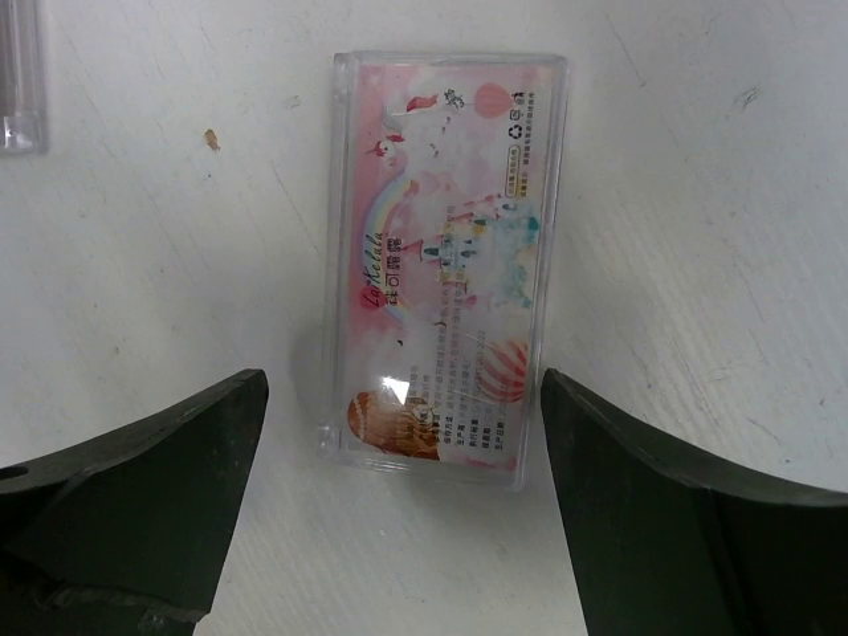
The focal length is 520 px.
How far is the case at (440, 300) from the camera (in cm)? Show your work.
Physical size ≈ 11.9 cm
Edges: (433, 476), (451, 54)
Size in the image = √((451 − 433)² + (476 − 54)²) = 422 px
Depth = focal length × physical size / size in the image = 520 × 11.9 / 422 = 14.7 cm
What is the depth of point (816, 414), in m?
0.139
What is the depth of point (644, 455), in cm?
8.7
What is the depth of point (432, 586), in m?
0.168
